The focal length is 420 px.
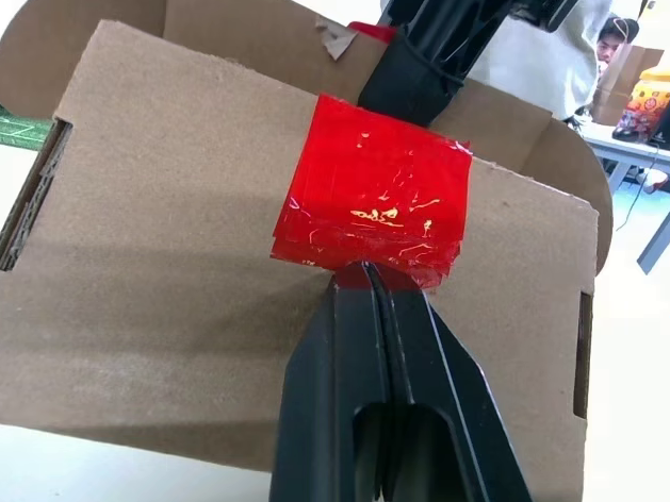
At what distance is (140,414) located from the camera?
0.271 ft

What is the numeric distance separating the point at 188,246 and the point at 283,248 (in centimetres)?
2.1

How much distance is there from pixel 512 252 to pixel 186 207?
0.08 metres

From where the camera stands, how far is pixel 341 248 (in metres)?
0.10

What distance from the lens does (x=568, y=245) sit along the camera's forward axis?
11.6 cm

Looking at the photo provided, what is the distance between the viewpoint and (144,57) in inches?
3.78

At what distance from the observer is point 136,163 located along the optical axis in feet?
0.30

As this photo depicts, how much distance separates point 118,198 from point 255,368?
0.05 metres

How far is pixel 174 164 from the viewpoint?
0.09 metres

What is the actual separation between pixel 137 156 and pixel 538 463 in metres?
0.12

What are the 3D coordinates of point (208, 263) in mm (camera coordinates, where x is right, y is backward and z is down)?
(-28, -92, 3)

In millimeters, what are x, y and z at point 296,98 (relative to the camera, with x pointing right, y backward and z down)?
(-9, -101, -37)

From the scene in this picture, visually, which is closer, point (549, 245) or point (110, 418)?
point (110, 418)

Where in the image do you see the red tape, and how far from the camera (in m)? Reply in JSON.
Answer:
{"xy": [371, 198], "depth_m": 0.098}

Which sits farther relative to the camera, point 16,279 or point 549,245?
point 549,245

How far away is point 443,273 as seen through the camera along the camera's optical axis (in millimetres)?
104

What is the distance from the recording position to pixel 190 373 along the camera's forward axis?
0.282 feet
